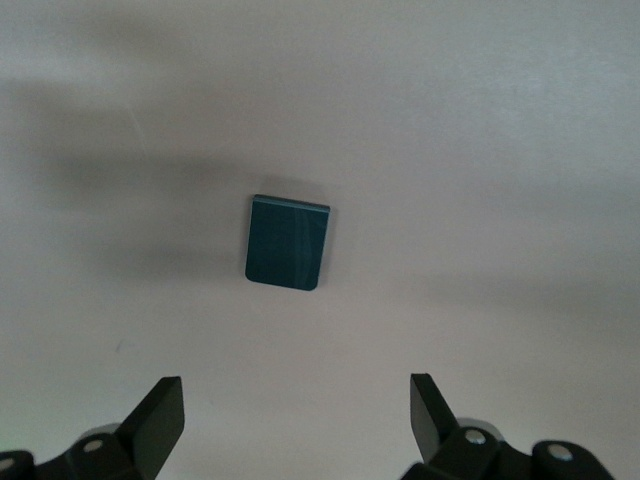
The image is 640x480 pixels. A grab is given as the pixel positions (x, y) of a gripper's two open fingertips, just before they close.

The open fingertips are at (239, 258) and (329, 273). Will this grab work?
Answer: Yes

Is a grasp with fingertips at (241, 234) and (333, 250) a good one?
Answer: Yes

